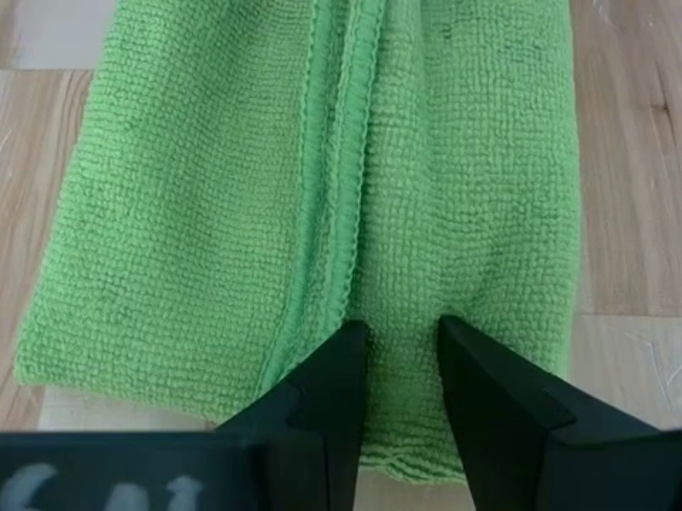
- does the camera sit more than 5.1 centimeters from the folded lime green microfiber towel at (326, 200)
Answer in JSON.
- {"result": true}
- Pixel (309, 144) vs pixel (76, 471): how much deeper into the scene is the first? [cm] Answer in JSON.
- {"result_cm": 7.6}
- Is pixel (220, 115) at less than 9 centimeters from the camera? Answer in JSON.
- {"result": false}
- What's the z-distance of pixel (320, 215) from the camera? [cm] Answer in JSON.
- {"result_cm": 10.9}
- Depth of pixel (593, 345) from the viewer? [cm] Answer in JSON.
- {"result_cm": 11.0}
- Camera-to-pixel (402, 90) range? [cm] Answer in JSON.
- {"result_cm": 10.7}
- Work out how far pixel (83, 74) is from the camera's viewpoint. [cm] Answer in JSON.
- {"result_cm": 13.4}
